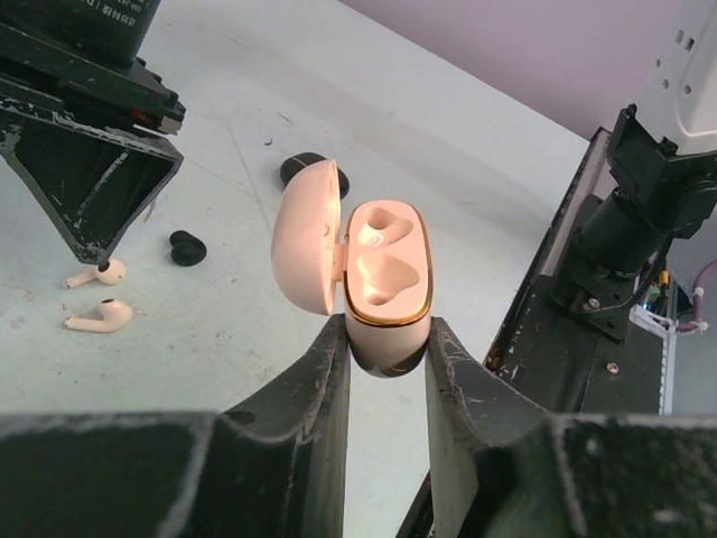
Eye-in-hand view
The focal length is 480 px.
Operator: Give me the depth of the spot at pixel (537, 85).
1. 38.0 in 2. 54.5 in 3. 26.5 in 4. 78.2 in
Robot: 3. 26.5 in
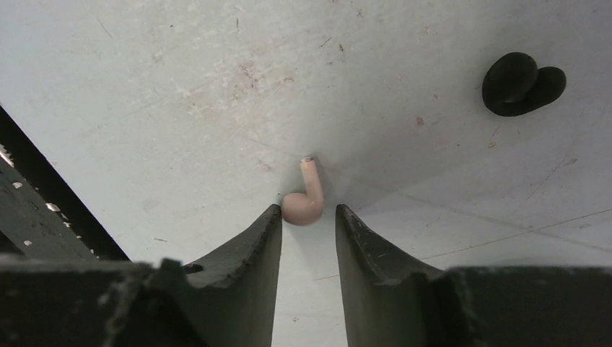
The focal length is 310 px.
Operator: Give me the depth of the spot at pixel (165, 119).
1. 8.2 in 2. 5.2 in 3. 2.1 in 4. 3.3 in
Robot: 2. 5.2 in
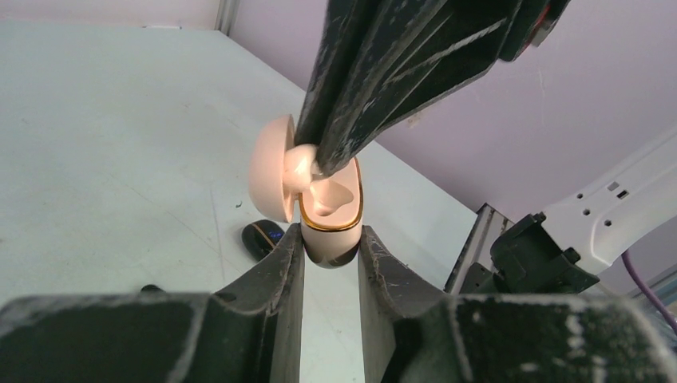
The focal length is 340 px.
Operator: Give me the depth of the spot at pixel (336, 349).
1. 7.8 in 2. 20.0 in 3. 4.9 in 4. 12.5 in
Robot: 4. 12.5 in
